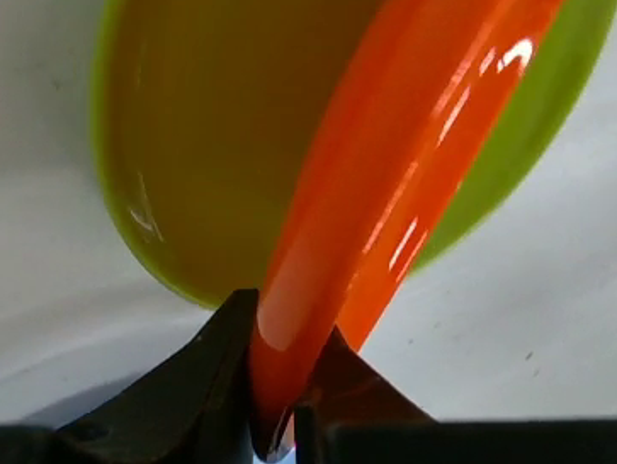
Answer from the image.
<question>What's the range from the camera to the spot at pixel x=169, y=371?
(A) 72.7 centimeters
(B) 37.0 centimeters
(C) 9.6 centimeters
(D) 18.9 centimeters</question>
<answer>C</answer>
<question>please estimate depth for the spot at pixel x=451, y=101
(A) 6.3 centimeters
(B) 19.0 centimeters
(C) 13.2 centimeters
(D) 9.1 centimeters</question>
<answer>D</answer>
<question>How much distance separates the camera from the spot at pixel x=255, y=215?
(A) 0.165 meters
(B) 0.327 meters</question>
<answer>A</answer>
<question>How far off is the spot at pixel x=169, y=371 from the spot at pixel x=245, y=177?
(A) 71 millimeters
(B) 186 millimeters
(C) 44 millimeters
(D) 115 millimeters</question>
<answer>A</answer>
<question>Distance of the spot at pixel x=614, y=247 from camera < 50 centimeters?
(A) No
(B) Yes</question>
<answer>B</answer>
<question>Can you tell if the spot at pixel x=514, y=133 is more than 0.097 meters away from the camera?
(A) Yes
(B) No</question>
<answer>A</answer>
